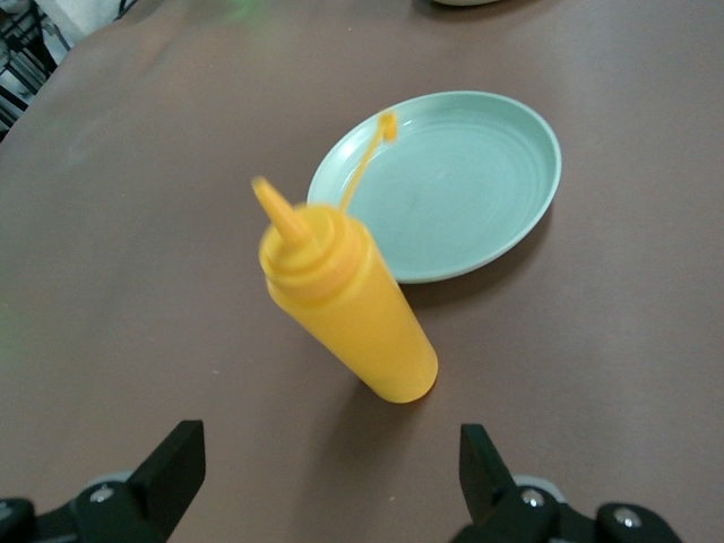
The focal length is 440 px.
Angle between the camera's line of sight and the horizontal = 51 deg
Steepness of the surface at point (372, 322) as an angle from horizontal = 89 deg
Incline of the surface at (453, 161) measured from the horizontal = 2 deg
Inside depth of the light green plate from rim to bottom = 22 mm
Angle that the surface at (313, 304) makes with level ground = 80 deg
